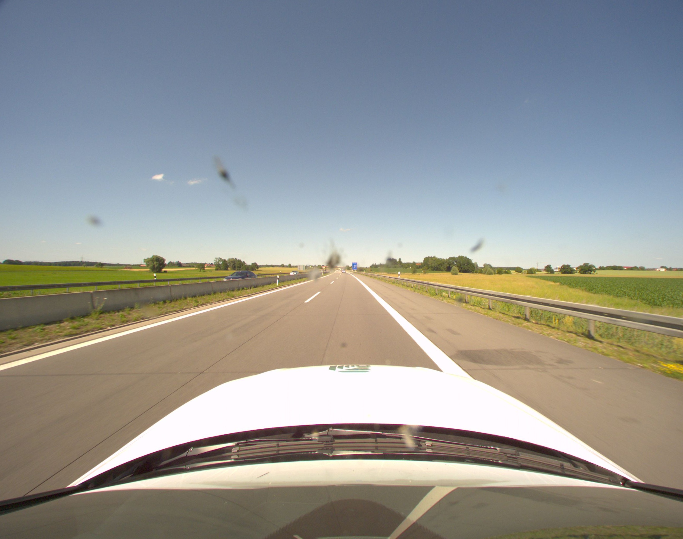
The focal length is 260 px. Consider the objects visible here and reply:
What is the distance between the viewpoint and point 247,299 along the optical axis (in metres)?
14.0

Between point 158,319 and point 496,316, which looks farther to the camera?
point 158,319

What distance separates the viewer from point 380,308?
10008mm

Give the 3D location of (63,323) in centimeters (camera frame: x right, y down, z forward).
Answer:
(-762, 148, 689)

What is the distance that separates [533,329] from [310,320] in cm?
595

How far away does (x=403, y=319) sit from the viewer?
7.88 meters

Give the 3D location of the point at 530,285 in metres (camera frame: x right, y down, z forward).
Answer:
(42.09, 4.00, 58.31)

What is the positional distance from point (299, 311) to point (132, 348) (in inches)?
199

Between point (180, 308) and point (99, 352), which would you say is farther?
point (180, 308)

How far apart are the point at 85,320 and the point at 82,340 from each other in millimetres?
1829

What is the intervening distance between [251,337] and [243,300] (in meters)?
8.96

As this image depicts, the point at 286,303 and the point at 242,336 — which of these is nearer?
the point at 242,336

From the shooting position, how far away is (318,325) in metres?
7.08

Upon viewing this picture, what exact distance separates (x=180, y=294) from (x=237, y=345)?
30.2 feet

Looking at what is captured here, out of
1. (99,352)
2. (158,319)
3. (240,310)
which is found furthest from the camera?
(240,310)

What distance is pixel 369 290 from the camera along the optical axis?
747 inches

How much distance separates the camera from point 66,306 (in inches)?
292

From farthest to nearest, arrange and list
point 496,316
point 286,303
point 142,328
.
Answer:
point 286,303 → point 496,316 → point 142,328

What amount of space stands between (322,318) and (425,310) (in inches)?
155

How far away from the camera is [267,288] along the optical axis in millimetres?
21469

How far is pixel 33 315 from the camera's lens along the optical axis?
660cm

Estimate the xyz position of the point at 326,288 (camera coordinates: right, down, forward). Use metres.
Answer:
(-1.73, 1.71, 21.99)

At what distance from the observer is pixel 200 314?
930 cm
